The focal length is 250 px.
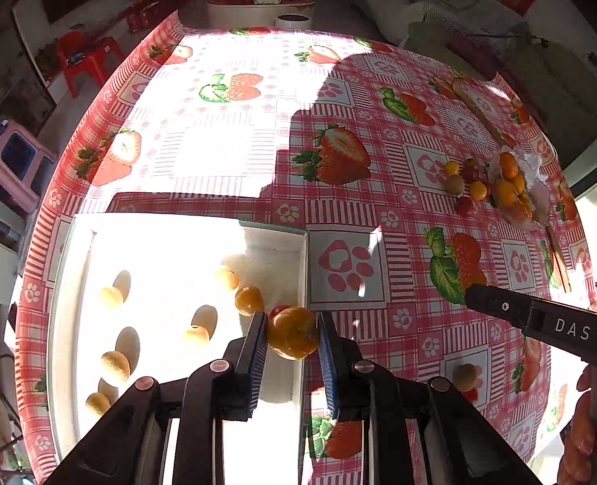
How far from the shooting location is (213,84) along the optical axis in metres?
0.280

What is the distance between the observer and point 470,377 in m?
0.157

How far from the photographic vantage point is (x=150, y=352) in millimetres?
155

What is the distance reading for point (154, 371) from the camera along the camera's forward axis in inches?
5.89

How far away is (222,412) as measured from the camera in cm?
6.2

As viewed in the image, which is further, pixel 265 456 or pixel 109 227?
pixel 109 227

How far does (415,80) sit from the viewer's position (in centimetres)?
35.0

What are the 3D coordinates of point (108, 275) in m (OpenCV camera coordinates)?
(-0.166, 0.027, 0.172)

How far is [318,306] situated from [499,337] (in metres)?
0.212

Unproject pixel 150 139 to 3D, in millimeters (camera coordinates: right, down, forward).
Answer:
(-168, -121, 233)

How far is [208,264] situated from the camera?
18.7cm

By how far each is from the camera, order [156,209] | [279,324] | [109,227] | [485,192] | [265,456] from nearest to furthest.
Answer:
[279,324] < [265,456] < [109,227] < [156,209] < [485,192]

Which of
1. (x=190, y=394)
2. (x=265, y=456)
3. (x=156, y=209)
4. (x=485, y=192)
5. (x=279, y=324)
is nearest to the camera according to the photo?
(x=190, y=394)

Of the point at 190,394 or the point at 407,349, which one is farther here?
the point at 407,349

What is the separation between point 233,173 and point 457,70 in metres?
0.620

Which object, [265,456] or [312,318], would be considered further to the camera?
[265,456]

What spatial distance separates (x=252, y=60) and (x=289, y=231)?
1.029 ft

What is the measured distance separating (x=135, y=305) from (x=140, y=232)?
61 mm

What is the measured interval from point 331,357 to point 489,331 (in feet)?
0.743

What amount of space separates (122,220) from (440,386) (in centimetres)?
22.2

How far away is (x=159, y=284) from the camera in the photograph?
0.176 metres

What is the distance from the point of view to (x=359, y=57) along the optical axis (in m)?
0.353

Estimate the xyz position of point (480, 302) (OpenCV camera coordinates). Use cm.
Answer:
(13.1, 4.1, 14.2)
